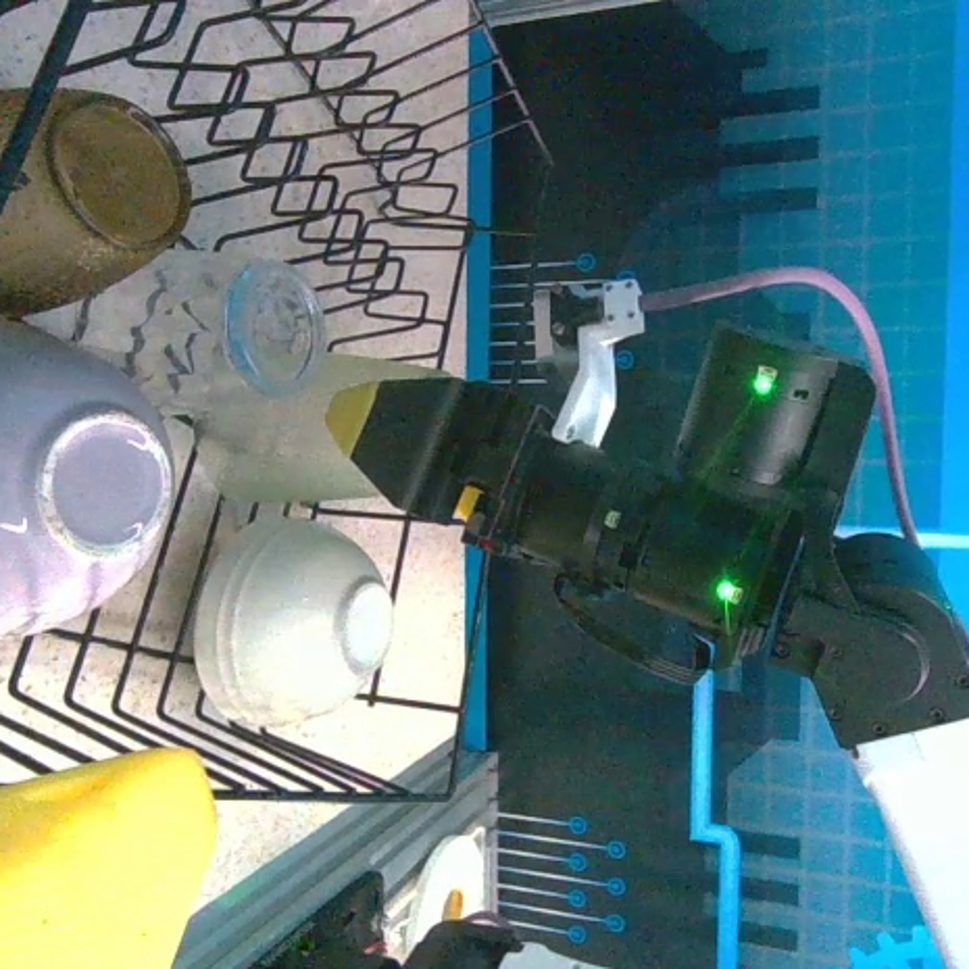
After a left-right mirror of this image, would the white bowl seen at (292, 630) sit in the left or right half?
right
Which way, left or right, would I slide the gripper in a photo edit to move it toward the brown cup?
left
